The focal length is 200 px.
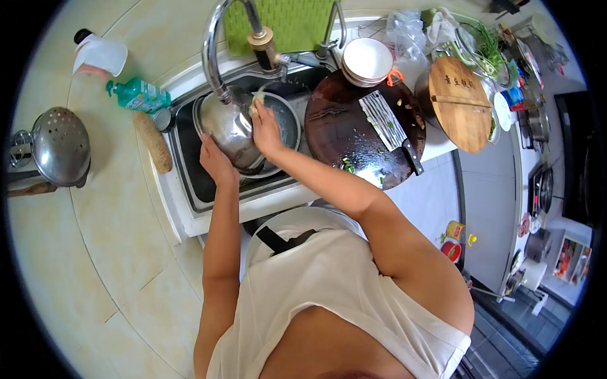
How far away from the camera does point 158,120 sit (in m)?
0.495

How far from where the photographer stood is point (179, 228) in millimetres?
564

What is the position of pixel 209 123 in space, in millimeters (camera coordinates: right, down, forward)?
(-227, -133, 411)

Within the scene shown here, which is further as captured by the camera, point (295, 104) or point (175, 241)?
point (295, 104)

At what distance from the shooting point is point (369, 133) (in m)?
0.526

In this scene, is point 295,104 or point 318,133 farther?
point 295,104

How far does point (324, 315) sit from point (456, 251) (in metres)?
1.836

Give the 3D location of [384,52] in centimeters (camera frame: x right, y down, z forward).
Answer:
(20.2, -31.8, 37.9)

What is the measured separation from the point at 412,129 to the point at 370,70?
23.9cm

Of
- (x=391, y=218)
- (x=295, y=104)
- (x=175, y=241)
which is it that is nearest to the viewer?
(x=391, y=218)

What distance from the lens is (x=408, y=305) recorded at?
0.501ft

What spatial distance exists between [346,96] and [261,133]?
0.284 metres

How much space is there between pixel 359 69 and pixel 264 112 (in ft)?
0.830

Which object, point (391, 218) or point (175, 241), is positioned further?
point (175, 241)

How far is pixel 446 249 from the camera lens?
1.354 metres

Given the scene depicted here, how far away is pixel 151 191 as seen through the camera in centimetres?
47.8

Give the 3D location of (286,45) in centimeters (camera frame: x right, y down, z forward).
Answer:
(-5.2, -40.0, 47.8)

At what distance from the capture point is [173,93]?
0.530 metres

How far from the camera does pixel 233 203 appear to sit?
1.309 ft

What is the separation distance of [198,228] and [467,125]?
934 mm

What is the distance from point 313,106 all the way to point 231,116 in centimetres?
23.7

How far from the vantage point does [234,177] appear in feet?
1.286

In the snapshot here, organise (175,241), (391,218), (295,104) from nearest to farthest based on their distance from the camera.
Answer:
1. (391,218)
2. (175,241)
3. (295,104)
